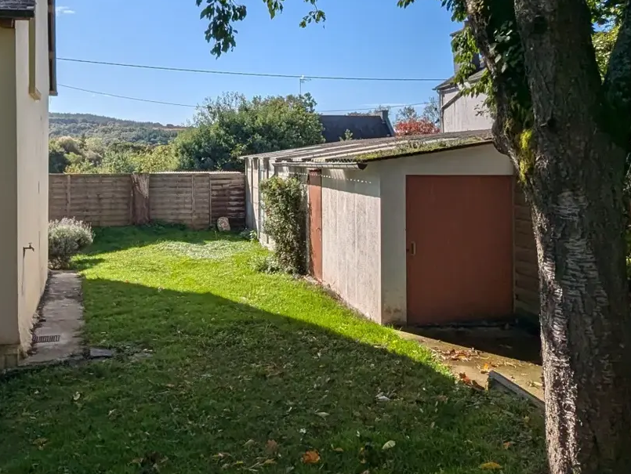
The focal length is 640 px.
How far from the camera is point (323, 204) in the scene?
13.6 m

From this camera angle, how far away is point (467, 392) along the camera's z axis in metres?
7.49

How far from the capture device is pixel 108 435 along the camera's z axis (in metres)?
6.16

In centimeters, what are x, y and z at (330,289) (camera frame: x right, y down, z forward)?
(17, 92, 1311)

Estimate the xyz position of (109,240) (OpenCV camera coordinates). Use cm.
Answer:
(-662, 5, 1974)

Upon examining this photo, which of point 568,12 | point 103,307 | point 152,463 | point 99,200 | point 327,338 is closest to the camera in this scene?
point 568,12

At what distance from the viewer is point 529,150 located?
4.35m

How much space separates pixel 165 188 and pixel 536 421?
17661mm

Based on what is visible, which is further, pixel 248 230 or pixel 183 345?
pixel 248 230

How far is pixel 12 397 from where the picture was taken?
23.8 feet

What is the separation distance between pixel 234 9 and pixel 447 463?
483 centimetres

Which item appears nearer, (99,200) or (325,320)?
(325,320)

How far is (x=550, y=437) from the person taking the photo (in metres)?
4.67

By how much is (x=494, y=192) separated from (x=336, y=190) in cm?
304

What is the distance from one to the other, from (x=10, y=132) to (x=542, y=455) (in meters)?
6.55

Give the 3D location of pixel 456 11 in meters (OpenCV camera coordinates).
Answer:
(1.51, -2.53, 7.03)

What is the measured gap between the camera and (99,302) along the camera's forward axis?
11912 mm

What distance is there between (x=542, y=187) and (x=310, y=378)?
434 cm

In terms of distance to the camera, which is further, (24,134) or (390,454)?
(24,134)

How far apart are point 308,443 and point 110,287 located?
27.5ft

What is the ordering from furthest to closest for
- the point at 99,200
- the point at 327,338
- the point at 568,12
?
the point at 99,200 → the point at 327,338 → the point at 568,12

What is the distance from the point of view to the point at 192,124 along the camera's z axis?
30.7m

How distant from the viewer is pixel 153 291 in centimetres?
1277
